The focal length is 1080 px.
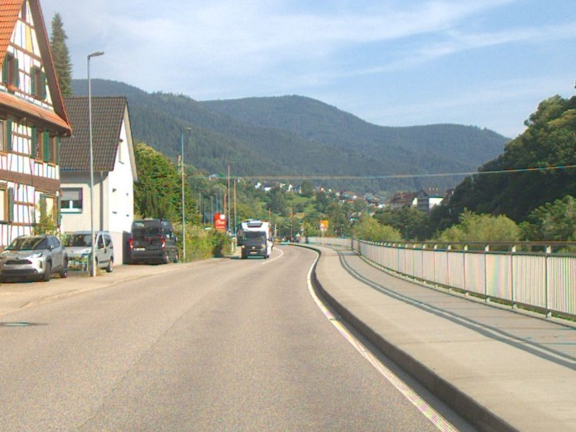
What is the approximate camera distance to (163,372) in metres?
12.8

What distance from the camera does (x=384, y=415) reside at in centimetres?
967

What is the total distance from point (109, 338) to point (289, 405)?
7.37m

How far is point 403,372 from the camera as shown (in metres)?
13.0

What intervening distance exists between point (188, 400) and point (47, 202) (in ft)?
110

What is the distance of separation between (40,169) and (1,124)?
4.46 metres

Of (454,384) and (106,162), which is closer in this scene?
(454,384)

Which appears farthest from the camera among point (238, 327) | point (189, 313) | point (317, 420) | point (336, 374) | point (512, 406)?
point (189, 313)

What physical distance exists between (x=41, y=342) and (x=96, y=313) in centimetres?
644

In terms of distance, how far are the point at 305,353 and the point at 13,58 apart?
29002 millimetres

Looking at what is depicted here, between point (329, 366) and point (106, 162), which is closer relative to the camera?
point (329, 366)

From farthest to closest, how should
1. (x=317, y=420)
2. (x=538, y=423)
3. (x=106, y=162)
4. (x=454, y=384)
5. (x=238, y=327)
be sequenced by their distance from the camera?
(x=106, y=162) → (x=238, y=327) → (x=454, y=384) → (x=317, y=420) → (x=538, y=423)

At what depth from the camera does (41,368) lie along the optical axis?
515 inches

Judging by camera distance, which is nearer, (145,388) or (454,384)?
(454,384)

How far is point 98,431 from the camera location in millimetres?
8801

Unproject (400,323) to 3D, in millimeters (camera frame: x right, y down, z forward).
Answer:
(1854, 1691, 17891)

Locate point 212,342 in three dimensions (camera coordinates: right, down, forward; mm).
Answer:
(-1165, 1859, 16581)

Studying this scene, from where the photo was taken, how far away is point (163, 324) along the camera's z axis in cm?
2005

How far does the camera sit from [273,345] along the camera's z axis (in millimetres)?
16307

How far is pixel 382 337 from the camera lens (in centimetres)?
1594

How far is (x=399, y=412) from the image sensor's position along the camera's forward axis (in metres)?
9.96

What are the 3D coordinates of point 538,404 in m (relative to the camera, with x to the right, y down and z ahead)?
(2.08, 1.49, 9.05)

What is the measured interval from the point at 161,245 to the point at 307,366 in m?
48.8
